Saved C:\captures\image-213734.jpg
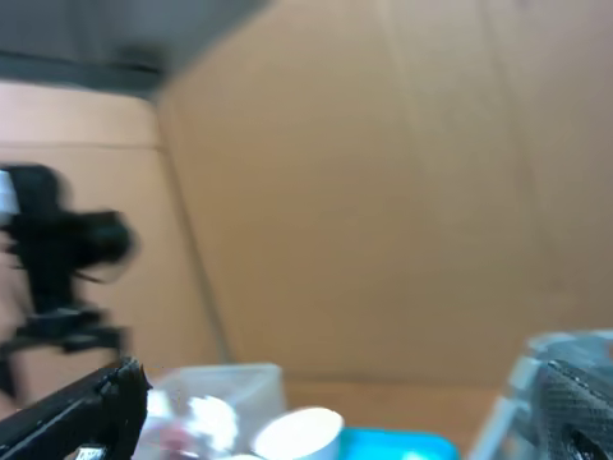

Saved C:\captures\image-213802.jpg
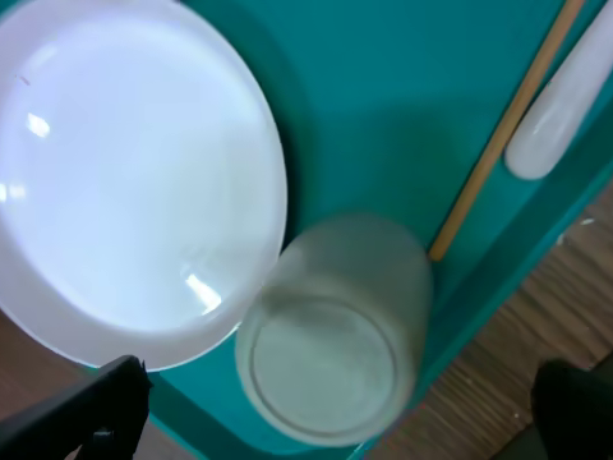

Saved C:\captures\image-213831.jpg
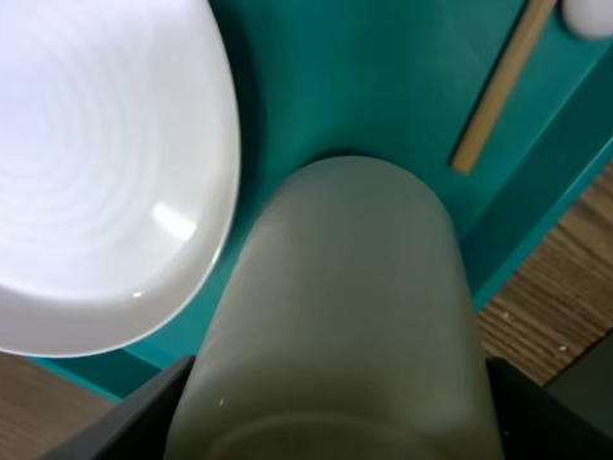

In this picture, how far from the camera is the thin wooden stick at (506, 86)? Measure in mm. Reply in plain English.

Roughly 126 millimetres.

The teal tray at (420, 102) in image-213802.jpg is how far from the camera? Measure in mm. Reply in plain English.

Looks like 186 millimetres.

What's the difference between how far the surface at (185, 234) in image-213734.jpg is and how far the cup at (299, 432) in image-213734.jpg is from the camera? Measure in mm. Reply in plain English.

About 527 millimetres.

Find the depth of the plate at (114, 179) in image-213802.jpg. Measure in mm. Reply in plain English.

Maybe 230 millimetres.

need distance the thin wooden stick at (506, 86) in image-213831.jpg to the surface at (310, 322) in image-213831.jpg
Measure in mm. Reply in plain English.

About 102 millimetres.

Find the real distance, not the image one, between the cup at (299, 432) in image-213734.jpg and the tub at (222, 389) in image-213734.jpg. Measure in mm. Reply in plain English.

I'd say 290 millimetres.

